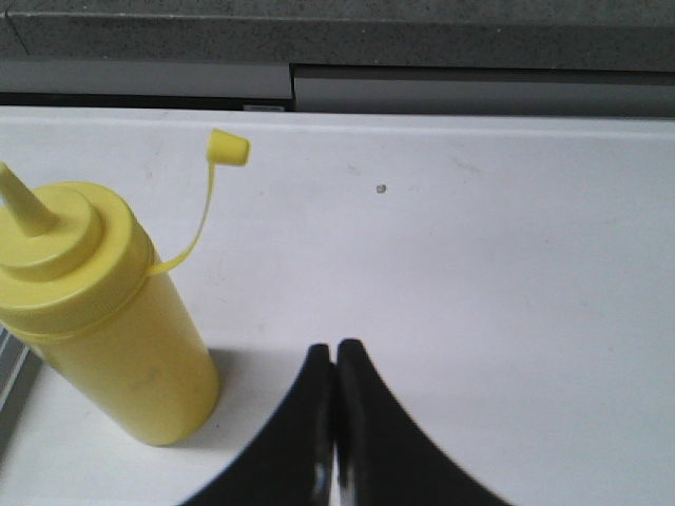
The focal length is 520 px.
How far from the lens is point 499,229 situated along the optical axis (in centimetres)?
39.6

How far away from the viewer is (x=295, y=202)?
416mm

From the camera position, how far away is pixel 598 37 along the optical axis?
1.301 ft

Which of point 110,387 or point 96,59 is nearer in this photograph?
point 110,387

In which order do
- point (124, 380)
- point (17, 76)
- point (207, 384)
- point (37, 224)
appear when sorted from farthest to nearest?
point (17, 76) > point (207, 384) > point (124, 380) > point (37, 224)

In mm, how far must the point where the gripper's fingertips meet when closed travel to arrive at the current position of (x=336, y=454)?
21

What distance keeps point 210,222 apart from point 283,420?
1.110 feet

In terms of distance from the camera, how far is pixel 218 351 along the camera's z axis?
34.1 centimetres

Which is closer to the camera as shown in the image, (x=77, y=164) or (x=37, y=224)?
(x=37, y=224)

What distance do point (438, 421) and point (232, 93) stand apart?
0.340 metres

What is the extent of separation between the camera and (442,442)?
0.305 metres

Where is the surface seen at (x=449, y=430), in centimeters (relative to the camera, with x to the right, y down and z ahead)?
(6.8, 11.2, 30.8)

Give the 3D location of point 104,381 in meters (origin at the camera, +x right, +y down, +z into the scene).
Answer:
(-0.098, 0.060, 0.224)

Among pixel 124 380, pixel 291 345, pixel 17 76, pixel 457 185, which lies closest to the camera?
pixel 124 380

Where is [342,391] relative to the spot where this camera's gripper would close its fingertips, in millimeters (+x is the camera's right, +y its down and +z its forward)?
(-2, -6, -26)

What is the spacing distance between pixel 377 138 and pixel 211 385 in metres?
0.256

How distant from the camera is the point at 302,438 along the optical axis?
0.249 feet

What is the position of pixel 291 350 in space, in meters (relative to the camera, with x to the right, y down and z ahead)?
(-0.028, 0.072, 0.341)

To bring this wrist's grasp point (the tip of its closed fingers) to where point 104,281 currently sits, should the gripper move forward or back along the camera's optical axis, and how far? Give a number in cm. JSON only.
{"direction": "forward", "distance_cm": 6.8}

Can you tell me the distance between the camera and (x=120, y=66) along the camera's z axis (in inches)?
18.75

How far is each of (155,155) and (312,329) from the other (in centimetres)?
21.8

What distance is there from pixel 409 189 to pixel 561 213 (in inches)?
4.62

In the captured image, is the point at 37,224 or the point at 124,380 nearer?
the point at 37,224

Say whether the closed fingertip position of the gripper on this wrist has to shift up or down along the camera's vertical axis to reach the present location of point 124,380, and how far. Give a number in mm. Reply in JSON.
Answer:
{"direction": "down", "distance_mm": 29}

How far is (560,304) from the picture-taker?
35.7cm

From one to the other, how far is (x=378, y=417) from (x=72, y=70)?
506 mm

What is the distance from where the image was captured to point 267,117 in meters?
0.478
